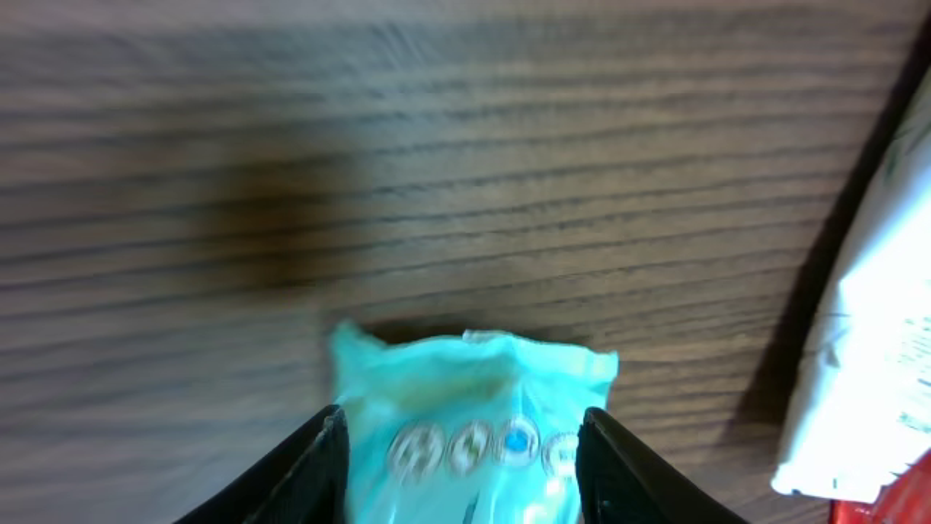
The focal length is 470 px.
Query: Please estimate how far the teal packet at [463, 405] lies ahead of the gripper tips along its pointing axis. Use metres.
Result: about 0.021 metres
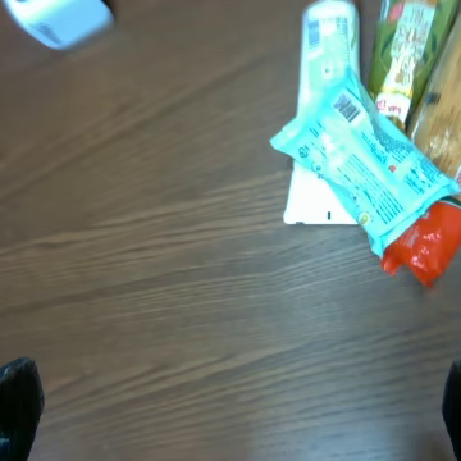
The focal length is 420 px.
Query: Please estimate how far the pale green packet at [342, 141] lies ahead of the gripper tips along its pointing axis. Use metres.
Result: about 0.245 metres
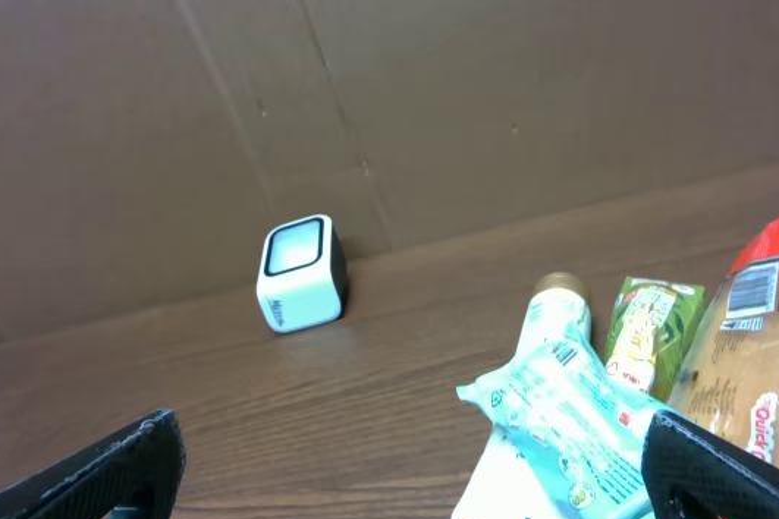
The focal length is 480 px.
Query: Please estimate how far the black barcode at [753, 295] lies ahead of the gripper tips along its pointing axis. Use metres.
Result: about 0.187 metres
